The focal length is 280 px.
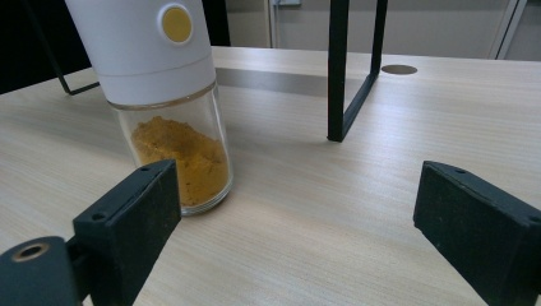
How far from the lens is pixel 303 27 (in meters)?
1.384

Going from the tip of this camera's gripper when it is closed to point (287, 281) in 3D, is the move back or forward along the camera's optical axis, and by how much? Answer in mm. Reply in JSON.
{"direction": "forward", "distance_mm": 60}

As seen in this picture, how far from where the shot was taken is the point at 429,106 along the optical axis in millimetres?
364

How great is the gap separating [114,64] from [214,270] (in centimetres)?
14.1

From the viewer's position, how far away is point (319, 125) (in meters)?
0.342

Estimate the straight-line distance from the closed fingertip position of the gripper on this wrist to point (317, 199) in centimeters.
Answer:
12.8

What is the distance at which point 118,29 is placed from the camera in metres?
0.147

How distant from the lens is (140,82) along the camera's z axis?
163 millimetres

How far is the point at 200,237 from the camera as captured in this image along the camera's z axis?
0.206 metres

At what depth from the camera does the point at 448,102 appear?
369 millimetres

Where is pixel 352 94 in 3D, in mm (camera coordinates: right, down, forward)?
(120, -85, 398)

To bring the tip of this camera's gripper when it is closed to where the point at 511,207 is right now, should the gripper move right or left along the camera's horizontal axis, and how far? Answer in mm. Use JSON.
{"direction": "right", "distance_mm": 49}

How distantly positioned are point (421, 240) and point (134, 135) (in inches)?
8.21

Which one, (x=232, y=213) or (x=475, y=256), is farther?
(x=232, y=213)

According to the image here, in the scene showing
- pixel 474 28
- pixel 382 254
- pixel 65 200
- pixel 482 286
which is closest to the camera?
pixel 482 286

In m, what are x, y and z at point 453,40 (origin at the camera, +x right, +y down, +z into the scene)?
(0.730, -0.453, 1.090)

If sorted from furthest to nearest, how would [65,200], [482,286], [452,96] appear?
[452,96], [65,200], [482,286]

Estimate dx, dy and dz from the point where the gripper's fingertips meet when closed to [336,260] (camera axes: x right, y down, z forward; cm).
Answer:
(3.5, 6.2, 7.0)

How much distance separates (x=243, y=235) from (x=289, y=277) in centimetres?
4.8

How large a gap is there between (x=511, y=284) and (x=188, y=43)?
175 mm

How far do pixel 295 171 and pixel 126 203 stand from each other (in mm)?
209

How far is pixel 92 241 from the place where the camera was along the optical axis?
6.0cm

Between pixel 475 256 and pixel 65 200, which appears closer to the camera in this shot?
pixel 475 256

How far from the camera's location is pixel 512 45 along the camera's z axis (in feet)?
3.378

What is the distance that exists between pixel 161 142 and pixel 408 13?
1269 mm

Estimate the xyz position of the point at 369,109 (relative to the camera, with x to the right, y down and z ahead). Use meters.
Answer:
(0.133, -0.060, 0.368)

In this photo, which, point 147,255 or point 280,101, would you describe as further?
point 280,101
